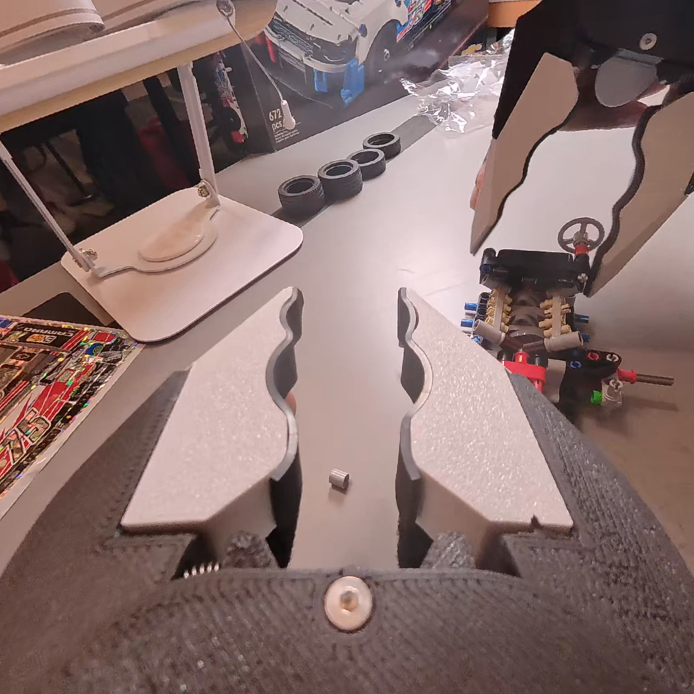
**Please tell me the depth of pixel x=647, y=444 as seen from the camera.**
That's 190 millimetres.

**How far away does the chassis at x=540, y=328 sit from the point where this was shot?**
About 210 millimetres.

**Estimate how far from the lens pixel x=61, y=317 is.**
The camera is 345 millimetres from pixel x=61, y=317.

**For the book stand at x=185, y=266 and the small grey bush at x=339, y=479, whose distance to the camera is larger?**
The more distant is the book stand.

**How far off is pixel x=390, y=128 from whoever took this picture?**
It's about 496 millimetres away.

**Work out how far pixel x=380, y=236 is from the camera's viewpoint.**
Depth: 341 millimetres.

